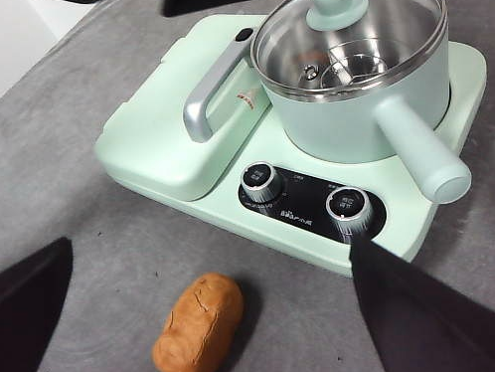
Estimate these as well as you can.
Operator: How far ahead, along the approach direction, is the potato from the gripper fingers?
[a] 0.167m
[b] 0.239m
Robot: [a]
Operator: Vertically, in the gripper's view, how far is the potato from the jaws' center line?
[a] 0.207m down
[b] 0.207m up
Robot: [a]
Operator: How far across, left or right, is the potato from the jaws? Give it in meters.
Robot: 0.017m to the left
